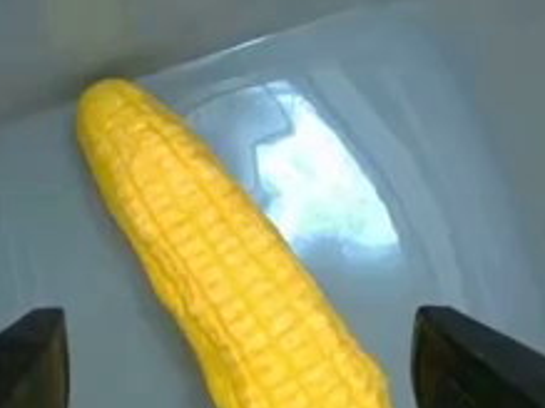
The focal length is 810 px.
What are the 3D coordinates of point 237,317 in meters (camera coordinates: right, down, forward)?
(-0.009, 0.027, 0.194)

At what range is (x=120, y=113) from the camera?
8.17 inches

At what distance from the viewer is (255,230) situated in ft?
0.66

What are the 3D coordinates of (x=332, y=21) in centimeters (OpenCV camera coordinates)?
(1.7, -5.5, 24.7)

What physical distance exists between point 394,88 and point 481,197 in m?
0.04

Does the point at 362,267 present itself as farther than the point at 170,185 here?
Yes

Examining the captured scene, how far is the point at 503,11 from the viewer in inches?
8.82

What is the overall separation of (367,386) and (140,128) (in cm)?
8.5

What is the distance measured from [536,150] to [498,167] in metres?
0.01

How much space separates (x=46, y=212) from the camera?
0.22 metres

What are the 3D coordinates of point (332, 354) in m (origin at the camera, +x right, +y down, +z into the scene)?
(0.013, 0.036, 0.195)

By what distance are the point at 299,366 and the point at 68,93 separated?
0.10 metres

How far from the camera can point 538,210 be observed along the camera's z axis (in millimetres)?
240

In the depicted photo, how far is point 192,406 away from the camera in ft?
0.72

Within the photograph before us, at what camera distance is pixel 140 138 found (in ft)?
0.67

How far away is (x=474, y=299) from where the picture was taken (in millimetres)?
239

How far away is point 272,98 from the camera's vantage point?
241 mm

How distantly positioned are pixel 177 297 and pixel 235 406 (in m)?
0.03

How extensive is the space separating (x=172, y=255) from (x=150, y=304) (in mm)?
32
